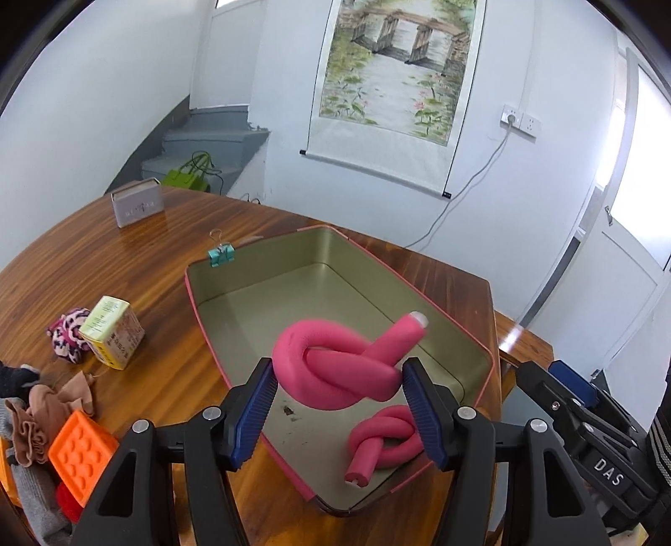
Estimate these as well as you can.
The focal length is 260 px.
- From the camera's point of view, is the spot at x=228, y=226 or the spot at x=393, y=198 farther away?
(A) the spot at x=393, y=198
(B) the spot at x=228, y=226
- (A) the spot at x=393, y=198
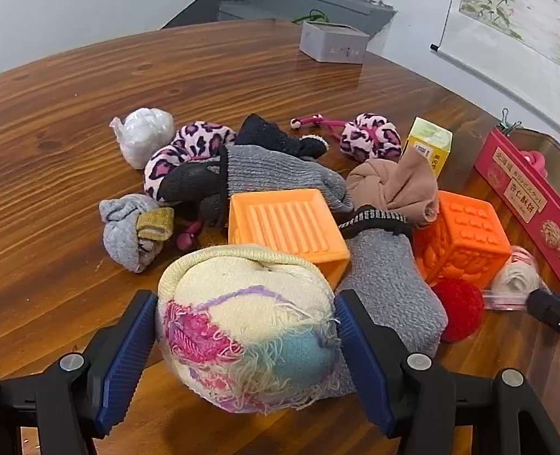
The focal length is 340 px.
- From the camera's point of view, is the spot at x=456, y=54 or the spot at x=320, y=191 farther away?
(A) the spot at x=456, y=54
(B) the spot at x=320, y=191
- (A) the spot at x=456, y=54
